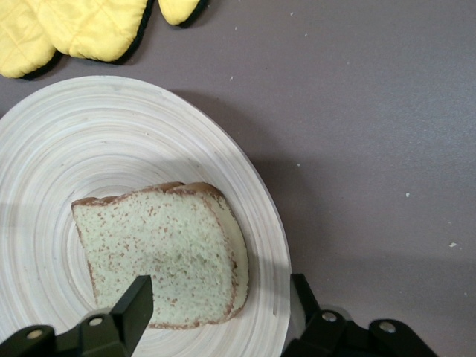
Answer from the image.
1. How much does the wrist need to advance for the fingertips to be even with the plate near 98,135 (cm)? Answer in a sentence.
Counting only the direction the gripper points, the plate near 98,135 is ahead of the jaw tips by 8.4cm.
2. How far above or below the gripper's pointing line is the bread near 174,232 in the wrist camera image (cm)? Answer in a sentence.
The tool-frame vertical offset from the gripper line to the bread near 174,232 comes out to 2.1cm up.
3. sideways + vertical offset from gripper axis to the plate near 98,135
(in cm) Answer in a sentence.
Centering the claw on the plate near 98,135 means moving it 10.5cm to the left and 8.7cm up.
